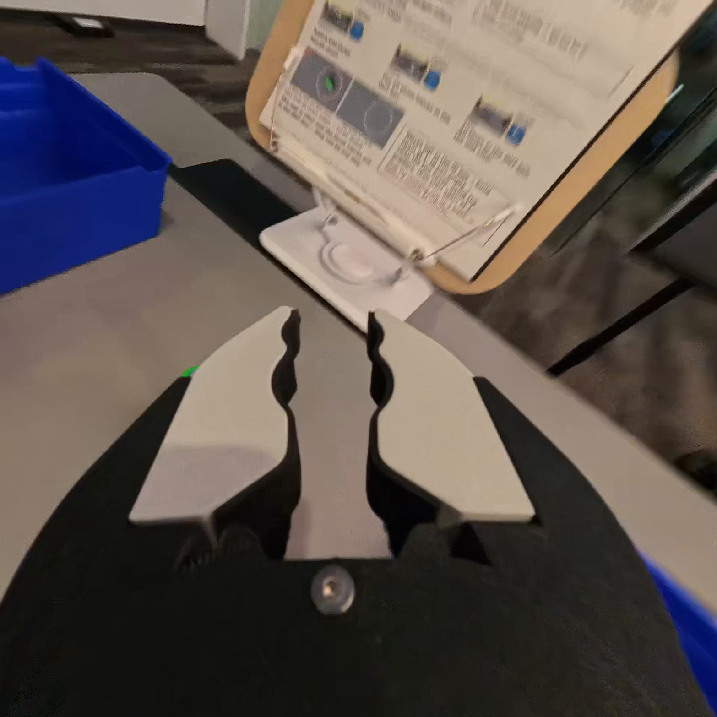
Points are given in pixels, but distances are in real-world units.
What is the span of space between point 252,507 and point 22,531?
0.923ft

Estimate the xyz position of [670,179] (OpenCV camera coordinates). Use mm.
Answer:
(3710, -2177, 4486)

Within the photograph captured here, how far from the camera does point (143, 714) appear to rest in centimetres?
4.2

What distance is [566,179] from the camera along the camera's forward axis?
0.300 meters

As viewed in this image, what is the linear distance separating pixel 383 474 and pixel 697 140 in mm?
6452

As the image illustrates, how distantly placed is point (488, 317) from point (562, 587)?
1.905 meters

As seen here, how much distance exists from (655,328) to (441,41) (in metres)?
2.798

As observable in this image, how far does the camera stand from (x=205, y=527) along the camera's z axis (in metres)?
0.063

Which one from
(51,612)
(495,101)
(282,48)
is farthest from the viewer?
(282,48)

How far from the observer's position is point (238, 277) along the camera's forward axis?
43.1 cm

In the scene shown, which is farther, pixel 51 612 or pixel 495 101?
pixel 495 101

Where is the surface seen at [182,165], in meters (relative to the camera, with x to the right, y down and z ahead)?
(-0.262, -0.288, 0.511)

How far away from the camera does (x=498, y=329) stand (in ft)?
5.954

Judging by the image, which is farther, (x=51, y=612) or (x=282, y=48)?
(x=282, y=48)

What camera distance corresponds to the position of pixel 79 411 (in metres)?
0.291

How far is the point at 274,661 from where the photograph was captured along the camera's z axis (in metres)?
0.046

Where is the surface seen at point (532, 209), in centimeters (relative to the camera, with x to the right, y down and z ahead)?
(14.8, -13.1, 31.8)

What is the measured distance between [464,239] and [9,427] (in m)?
0.401

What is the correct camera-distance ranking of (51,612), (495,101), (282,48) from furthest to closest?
(282,48) → (495,101) → (51,612)

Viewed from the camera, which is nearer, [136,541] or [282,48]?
[136,541]

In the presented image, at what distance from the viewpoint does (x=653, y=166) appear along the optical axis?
190.12 inches

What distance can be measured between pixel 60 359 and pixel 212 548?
1.102ft

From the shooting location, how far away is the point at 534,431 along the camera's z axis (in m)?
0.083
